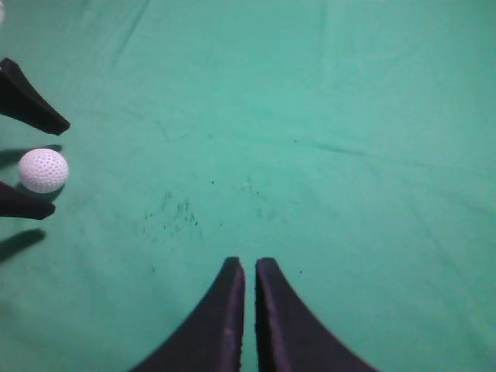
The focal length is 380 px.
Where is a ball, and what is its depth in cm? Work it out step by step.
Pixel: (43, 168)
Endpoints: (44, 148), (44, 193)
Size in pixels = 193 - 148 = 45 px
Actual size ~ 4.0 cm
Distance = focal length * actual size / size in pixels = 380 * 4.0 / 45 = 33.8 cm
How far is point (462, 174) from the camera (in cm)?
34.8
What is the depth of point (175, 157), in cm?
37.5
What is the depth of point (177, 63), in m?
0.445
